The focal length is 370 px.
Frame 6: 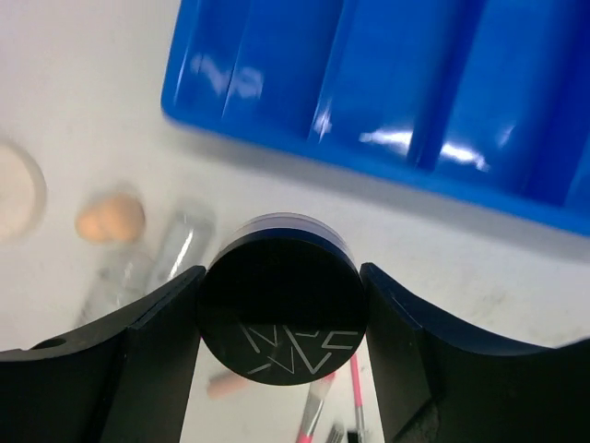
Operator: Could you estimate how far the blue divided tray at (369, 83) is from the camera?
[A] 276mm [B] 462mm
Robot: A
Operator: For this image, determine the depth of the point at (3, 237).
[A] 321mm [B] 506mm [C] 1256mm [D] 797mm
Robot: A
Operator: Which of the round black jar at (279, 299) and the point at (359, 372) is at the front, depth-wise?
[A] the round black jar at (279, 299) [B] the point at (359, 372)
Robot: A
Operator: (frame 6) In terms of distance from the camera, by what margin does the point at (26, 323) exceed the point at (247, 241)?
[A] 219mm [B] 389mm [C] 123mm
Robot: A
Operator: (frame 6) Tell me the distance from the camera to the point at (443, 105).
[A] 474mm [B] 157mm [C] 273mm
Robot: C
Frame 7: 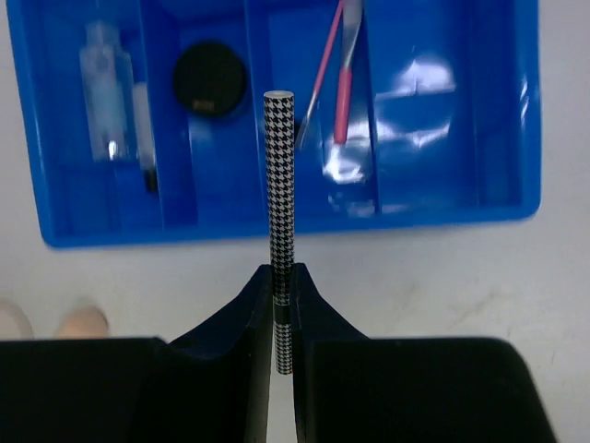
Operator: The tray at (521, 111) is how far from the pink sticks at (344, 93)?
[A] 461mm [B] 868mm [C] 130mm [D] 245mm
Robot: C
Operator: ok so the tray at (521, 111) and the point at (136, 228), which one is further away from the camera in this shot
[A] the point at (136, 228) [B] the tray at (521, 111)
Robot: A
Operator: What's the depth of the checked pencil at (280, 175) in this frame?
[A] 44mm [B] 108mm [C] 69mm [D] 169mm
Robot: B
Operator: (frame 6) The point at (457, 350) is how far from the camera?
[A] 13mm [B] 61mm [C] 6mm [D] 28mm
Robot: B
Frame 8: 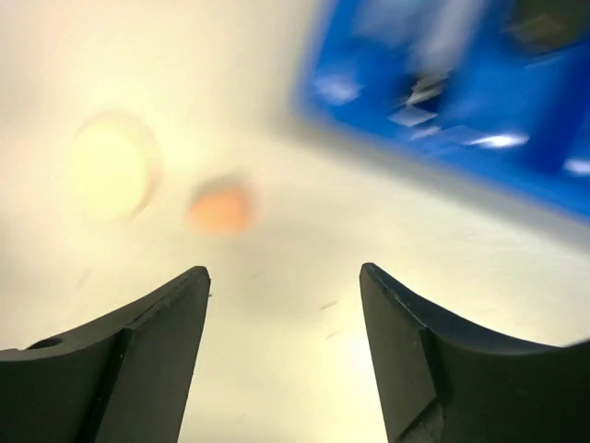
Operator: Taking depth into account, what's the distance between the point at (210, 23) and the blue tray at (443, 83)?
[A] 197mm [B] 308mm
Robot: A
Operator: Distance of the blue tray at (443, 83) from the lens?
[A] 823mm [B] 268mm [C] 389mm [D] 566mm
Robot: B
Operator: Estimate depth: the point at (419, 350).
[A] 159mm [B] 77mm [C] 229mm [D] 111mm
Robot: B
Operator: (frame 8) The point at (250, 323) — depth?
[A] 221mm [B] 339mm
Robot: B
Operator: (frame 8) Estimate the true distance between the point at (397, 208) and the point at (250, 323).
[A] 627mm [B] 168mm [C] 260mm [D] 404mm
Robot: B
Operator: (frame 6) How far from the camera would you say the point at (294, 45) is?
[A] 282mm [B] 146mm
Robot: A
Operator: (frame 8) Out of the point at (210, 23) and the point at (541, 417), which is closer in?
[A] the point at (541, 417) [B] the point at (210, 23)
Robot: A
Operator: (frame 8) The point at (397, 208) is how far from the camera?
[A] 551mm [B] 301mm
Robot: B
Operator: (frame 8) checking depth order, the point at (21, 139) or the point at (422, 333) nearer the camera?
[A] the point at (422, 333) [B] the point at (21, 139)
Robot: A
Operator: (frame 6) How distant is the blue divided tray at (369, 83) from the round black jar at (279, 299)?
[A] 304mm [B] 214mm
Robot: B
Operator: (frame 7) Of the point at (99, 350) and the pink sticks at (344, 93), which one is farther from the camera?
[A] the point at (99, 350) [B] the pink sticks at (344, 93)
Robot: B
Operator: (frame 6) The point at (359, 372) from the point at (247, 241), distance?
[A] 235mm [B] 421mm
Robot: A
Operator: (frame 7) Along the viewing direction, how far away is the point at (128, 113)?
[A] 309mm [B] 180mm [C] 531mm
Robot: A
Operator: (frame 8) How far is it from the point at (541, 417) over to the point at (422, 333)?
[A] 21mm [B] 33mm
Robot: B
